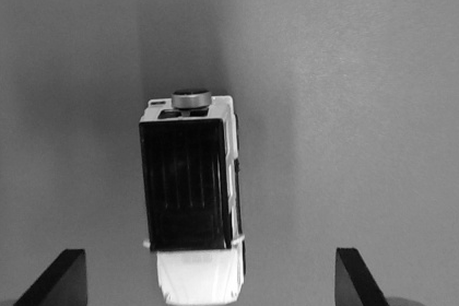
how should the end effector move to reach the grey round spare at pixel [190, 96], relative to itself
1.5 cm to the left, 5.7 cm up, 6.2 cm forward
